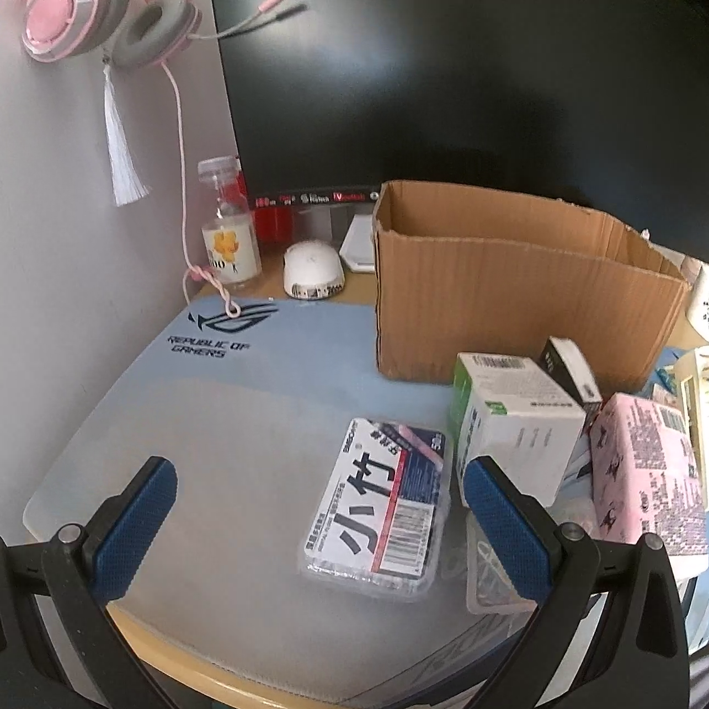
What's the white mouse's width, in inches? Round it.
2 inches
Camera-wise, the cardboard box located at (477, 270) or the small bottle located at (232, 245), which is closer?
The cardboard box
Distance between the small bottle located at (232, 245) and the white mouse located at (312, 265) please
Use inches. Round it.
3 inches
